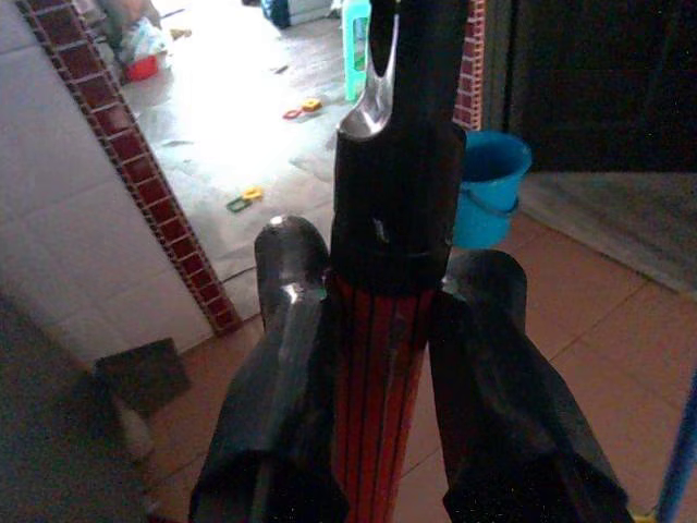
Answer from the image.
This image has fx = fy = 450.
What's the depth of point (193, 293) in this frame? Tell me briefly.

It's roughly 100.0 centimetres from the lens.

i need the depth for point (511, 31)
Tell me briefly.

Approximately 114.1 centimetres.

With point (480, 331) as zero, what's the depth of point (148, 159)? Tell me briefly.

My estimate is 74.6 centimetres.

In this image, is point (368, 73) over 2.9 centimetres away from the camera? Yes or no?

Yes.

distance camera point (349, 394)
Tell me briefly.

It's roughly 9.9 centimetres from the lens.

